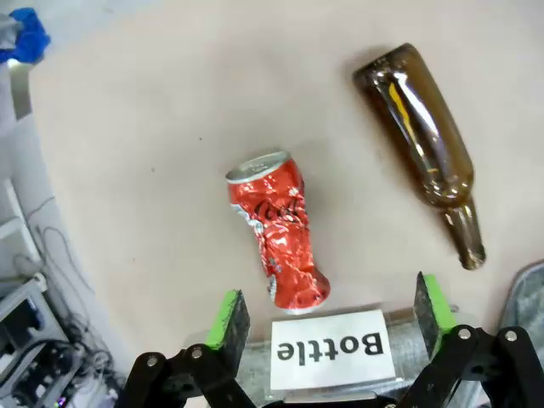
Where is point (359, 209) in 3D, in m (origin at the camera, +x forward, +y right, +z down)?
(0.253, 0.073, 0.001)

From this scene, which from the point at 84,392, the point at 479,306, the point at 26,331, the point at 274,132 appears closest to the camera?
the point at 274,132

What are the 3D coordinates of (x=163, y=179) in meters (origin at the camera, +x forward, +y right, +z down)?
(0.253, -0.093, -0.025)

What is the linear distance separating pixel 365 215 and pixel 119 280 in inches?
10.02

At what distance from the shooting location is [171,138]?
9.49 inches

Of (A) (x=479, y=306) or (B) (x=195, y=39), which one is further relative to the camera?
(A) (x=479, y=306)

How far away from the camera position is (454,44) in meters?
0.201

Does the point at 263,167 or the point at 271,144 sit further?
the point at 271,144

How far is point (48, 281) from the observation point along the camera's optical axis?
4.289ft

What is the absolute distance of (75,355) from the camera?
4.429ft

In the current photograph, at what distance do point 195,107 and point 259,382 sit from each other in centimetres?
24.3

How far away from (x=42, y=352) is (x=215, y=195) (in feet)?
5.518

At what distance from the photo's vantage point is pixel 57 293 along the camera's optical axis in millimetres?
1325

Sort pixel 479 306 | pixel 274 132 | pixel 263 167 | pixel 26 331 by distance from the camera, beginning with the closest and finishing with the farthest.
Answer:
pixel 263 167, pixel 274 132, pixel 479 306, pixel 26 331

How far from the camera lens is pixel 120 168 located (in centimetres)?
25.2

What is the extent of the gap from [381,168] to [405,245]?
76 mm

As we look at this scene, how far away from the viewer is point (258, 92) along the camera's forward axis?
226 mm

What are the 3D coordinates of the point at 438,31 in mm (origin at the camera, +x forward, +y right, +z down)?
(199, 137, -147)

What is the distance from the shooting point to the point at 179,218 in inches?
10.42

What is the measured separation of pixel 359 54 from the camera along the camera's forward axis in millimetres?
212

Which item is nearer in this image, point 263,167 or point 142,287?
point 263,167

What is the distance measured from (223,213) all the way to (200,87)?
106mm

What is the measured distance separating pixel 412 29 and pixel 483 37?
0.239ft
